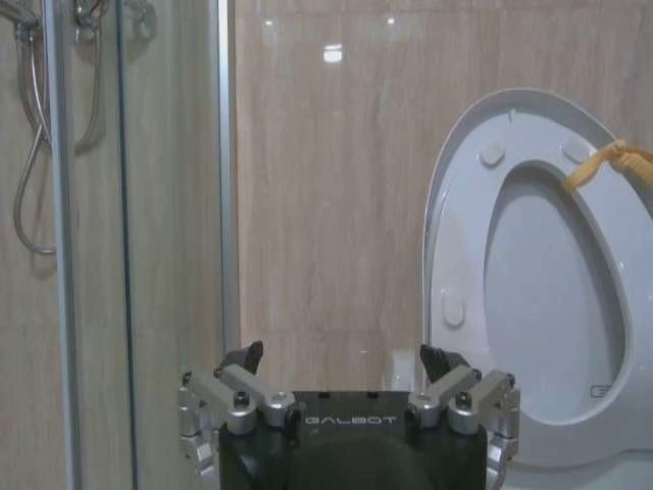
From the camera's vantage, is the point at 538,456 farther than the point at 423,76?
No

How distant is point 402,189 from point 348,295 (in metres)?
0.236

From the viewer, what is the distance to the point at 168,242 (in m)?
0.570

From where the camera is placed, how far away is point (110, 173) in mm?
419

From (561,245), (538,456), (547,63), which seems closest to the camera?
(538,456)

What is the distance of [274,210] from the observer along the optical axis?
0.817 meters

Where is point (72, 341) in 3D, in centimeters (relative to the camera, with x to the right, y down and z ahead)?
(-29.1, 7.7, 37.1)

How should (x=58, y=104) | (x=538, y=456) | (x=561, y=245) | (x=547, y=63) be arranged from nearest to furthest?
(x=58, y=104), (x=538, y=456), (x=561, y=245), (x=547, y=63)

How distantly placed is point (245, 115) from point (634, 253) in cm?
78.7

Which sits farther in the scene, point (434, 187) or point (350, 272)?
point (350, 272)

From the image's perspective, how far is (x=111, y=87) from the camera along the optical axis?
0.424 m

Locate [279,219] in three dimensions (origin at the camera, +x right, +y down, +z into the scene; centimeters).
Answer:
(-12.6, -5.8, 81.6)

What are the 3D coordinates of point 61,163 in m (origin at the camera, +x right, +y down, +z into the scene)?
(-0.306, -0.075, 0.373)

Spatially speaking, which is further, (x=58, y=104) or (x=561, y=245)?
(x=561, y=245)

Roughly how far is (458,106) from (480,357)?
0.510 metres

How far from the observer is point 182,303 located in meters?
0.631

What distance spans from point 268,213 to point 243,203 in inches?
2.64

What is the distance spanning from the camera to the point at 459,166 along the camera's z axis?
552mm

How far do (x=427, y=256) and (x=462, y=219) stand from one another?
0.241 ft

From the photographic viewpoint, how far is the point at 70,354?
1.208 feet

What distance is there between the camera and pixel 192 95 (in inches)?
26.61

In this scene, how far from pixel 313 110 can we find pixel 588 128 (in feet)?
1.821

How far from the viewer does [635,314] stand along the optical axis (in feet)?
1.545
